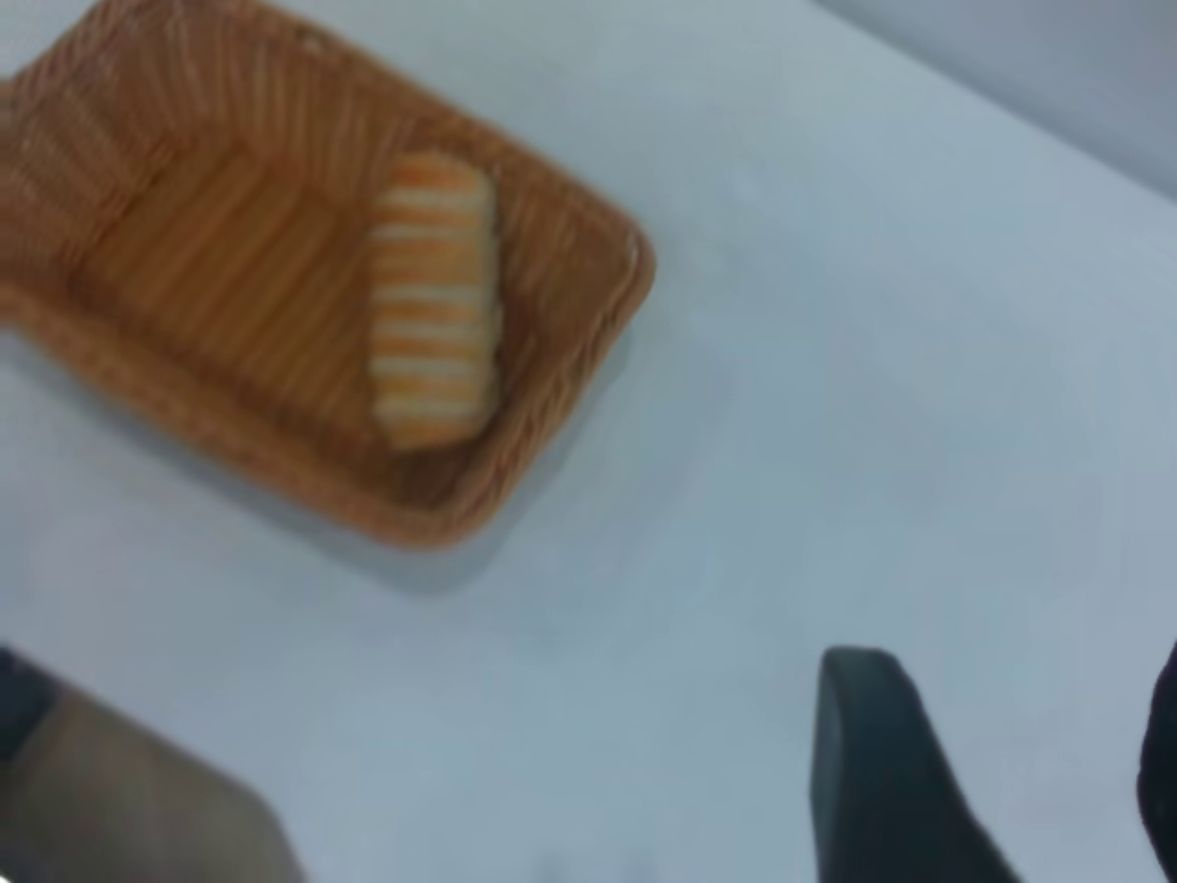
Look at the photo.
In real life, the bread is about 14.2 cm long.
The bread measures 6.1 cm across.
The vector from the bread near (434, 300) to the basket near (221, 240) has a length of 14.0 cm.
